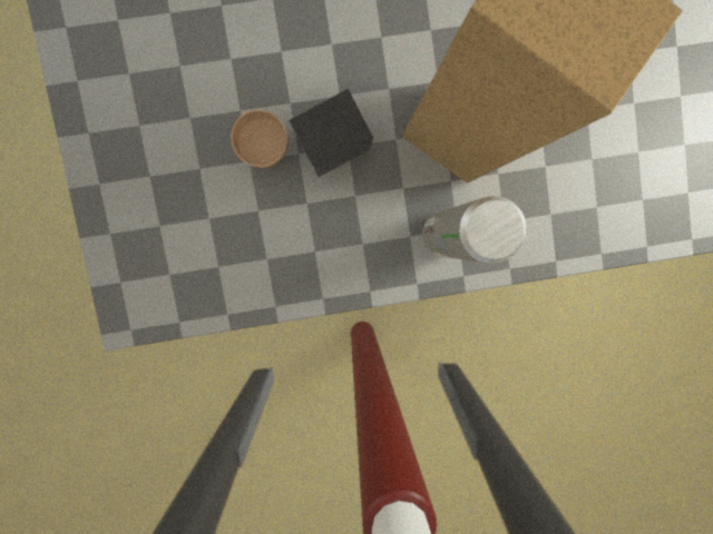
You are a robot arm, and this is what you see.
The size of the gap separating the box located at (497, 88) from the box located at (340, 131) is 4 centimeters.
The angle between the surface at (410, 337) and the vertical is 90 deg.
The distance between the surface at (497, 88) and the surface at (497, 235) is 10 centimeters.
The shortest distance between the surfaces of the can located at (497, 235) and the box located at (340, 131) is 10 centimeters.
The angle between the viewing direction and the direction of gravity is 5 deg.
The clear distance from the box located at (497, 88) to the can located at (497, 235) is 4 centimeters.
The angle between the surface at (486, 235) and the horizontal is 0 deg.
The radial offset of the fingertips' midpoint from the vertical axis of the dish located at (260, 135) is 19 centimeters.
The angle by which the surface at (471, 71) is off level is 90 deg.
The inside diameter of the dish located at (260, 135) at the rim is 6 centimeters.
